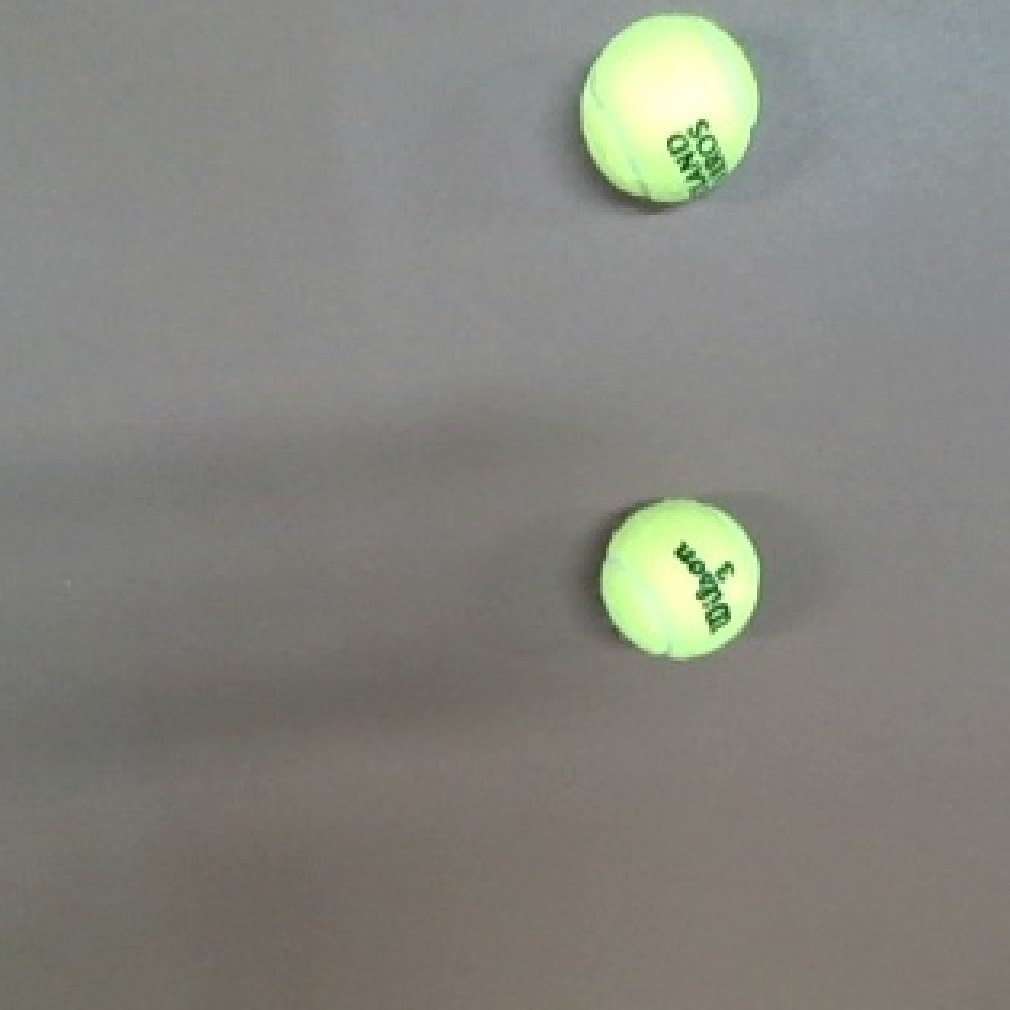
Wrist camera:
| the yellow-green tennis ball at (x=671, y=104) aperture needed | 6.8 centimeters |
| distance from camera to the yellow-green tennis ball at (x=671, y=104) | 45.6 centimeters |
